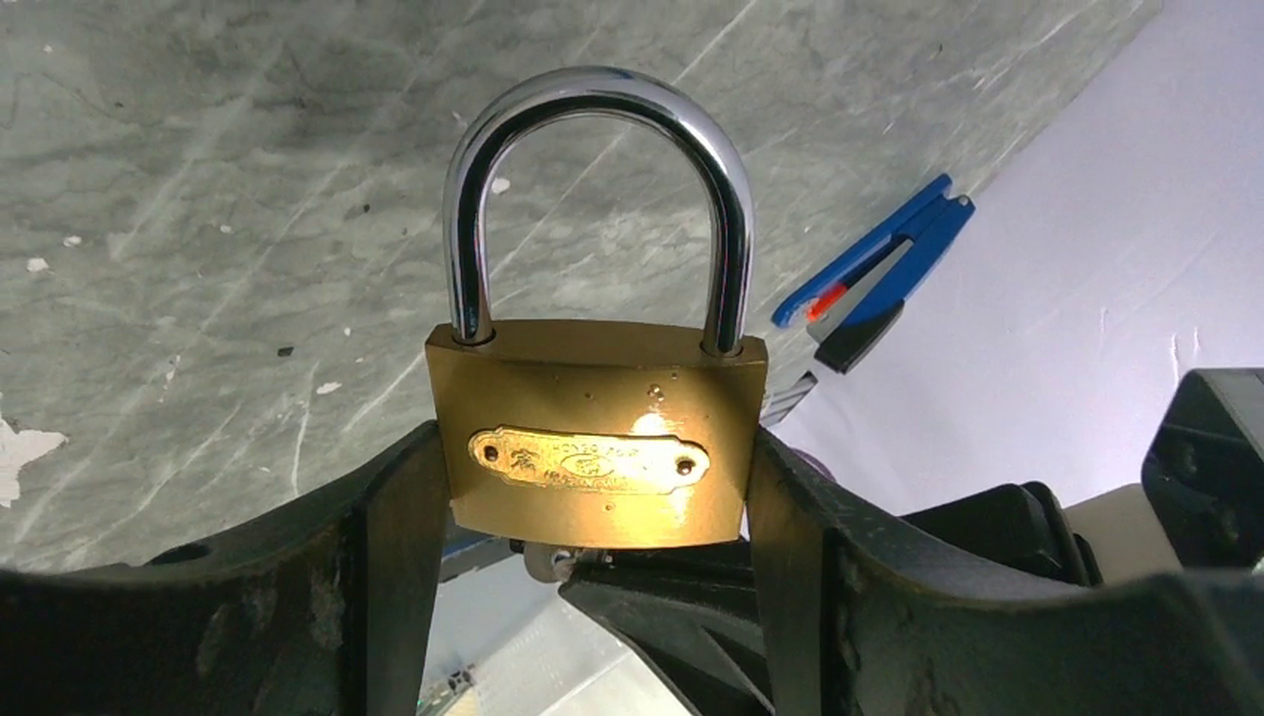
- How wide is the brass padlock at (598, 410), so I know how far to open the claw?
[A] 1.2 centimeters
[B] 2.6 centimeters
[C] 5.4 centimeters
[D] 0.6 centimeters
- [C]
